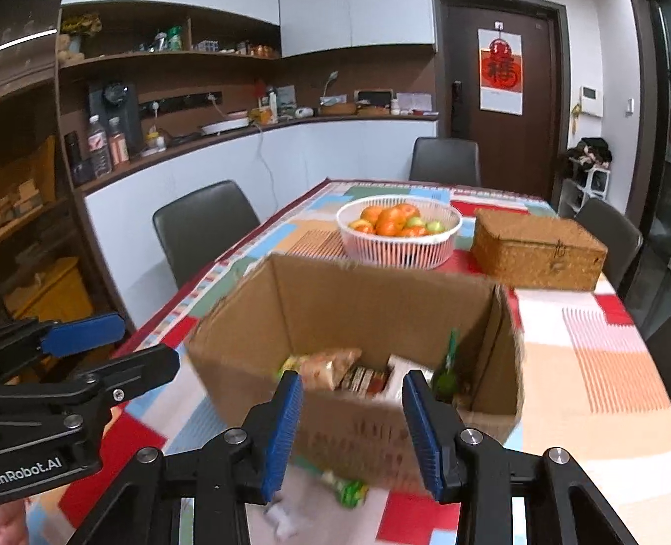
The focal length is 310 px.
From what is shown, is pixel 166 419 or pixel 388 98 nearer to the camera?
pixel 166 419

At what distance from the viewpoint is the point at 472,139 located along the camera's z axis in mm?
2015

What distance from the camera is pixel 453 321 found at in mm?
272

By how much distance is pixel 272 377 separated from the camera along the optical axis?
0.563 ft

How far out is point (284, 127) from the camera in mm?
1726

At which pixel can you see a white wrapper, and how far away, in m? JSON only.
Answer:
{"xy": [284, 520], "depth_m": 0.193}

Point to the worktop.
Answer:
(617, 431)

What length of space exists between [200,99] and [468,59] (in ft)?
6.092

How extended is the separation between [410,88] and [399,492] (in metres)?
2.234

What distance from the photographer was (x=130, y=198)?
87.6cm

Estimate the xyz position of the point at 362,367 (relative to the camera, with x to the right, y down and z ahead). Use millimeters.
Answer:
(31, 110, 345)

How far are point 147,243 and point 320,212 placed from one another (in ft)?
2.160

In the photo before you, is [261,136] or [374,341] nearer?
[374,341]

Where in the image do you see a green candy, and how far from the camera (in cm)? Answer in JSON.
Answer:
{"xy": [348, 491], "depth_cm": 21.1}

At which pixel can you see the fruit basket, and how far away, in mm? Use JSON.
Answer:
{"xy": [398, 242], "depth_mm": 506}

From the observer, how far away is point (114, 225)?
82.6cm

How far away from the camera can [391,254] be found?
0.524 metres

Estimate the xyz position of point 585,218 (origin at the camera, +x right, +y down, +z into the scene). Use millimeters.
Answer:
(737, -179, 680)

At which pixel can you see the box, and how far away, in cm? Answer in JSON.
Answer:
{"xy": [383, 302], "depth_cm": 29.1}

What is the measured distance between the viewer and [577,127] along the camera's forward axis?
1482 mm

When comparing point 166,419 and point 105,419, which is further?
point 166,419

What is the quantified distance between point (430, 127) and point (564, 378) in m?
1.757
